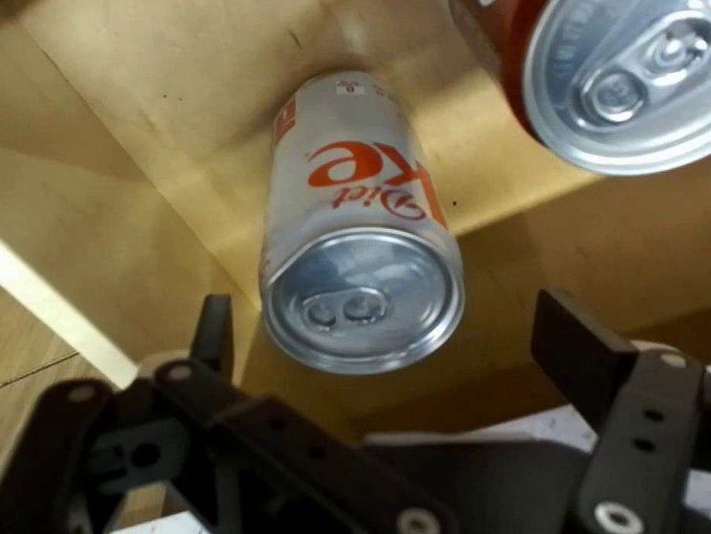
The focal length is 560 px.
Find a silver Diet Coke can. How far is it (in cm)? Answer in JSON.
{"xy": [364, 211], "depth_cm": 13.4}
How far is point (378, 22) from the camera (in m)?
0.20
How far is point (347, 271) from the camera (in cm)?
13.6
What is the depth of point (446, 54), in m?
0.21
